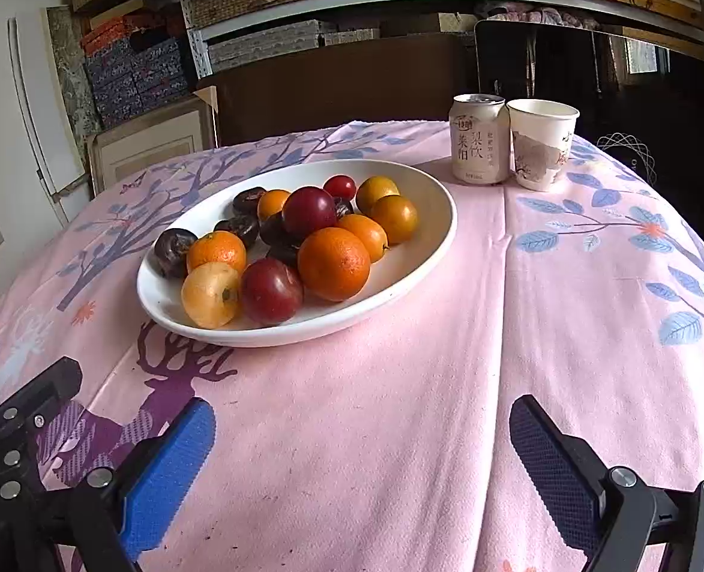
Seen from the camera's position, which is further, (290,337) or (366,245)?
(366,245)

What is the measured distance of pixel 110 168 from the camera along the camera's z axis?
3.968ft

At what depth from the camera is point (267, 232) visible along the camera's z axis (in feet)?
0.926

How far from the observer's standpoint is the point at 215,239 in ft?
0.833

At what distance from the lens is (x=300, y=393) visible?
197mm

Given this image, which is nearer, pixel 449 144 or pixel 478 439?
pixel 478 439

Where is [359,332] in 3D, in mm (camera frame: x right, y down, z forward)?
(5, 28, 226)

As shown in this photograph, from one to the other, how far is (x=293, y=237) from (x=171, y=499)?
20.6cm

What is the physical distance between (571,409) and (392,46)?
1.126 meters

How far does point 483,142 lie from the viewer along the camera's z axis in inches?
12.96

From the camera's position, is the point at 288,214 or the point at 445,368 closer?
the point at 445,368

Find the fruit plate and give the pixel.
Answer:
(422, 254)

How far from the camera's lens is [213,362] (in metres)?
0.223

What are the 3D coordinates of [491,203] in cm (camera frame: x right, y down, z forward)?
(13.2, -7.9, 32.7)

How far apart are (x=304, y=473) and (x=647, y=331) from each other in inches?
8.36

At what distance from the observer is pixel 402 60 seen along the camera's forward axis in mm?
971

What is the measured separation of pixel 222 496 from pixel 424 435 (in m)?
0.104

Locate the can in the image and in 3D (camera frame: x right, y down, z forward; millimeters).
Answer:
(479,140), at (124, -144, 328)

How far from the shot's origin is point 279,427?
18.1cm
